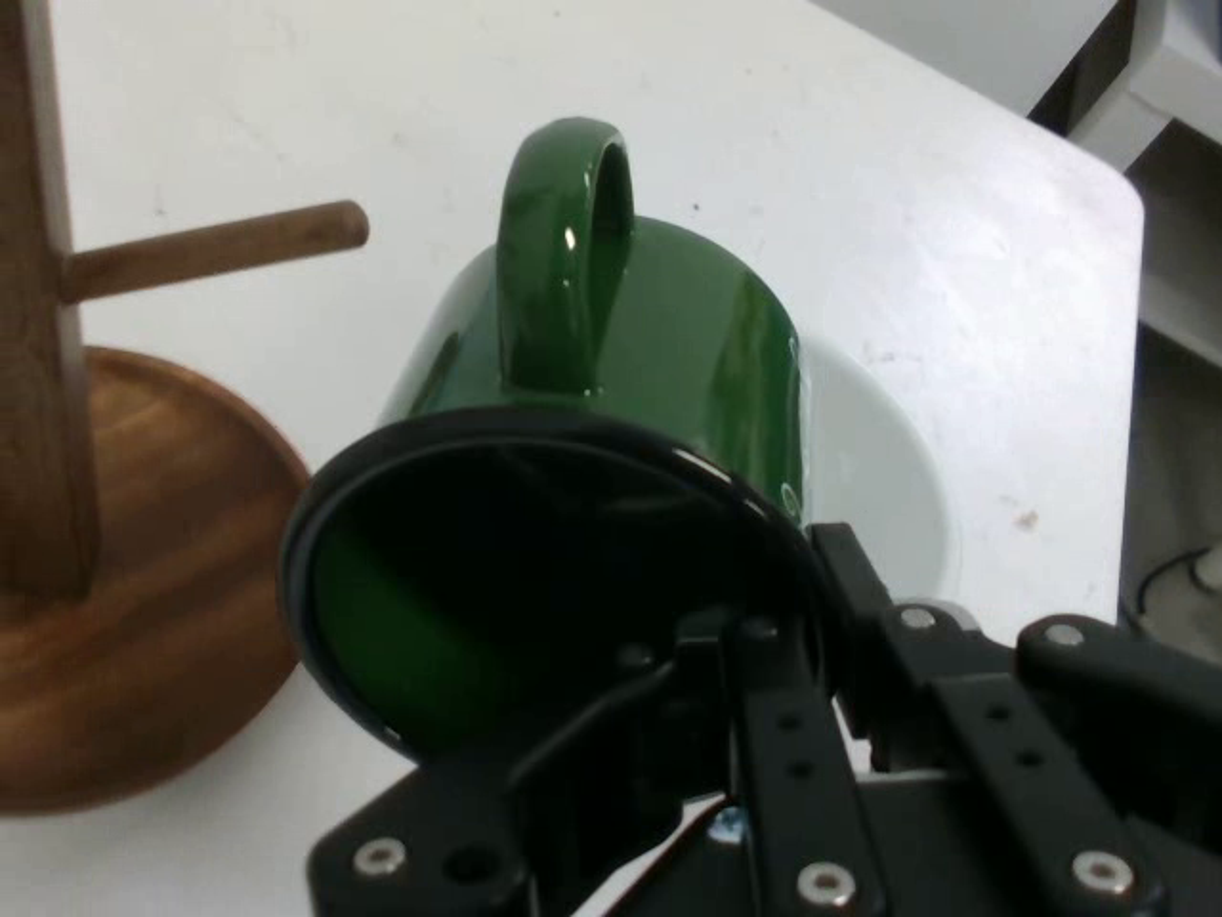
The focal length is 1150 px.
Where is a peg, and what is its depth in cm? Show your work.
Position in the image: (212, 251)
Edges: (61, 280), (367, 221)
Size in the image = sqrt((367 - 61)^2 + (280 - 221)^2) = 312 px
Actual size: about 6.2 cm
Distance = focal length * actual size / size in the image = 1150 * 6.2 / 312 = 22.9 cm
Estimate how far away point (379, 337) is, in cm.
42.6
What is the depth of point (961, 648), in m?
0.141
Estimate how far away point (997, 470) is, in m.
0.502
